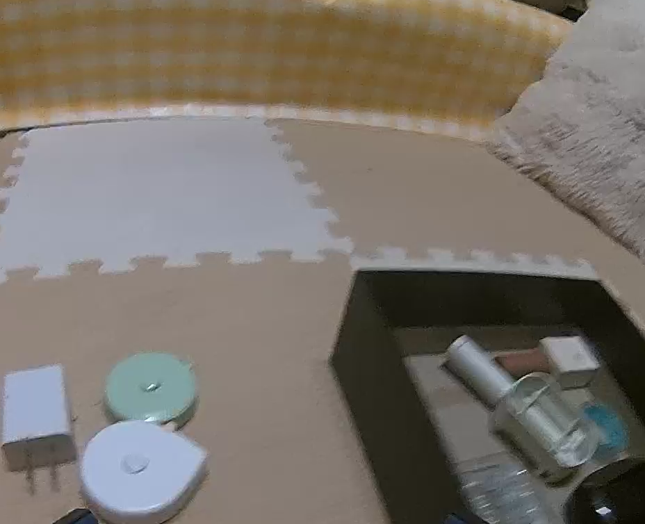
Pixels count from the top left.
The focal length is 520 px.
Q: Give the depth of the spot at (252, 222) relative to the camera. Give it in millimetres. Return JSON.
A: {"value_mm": 422}
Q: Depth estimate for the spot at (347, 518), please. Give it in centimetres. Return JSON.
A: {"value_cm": 22.6}
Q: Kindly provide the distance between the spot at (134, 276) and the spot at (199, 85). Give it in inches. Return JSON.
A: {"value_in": 12.6}
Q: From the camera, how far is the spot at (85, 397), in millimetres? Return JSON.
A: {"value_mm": 252}
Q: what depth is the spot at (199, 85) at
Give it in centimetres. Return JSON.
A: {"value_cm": 57.6}
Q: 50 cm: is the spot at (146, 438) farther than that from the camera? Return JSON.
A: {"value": false}
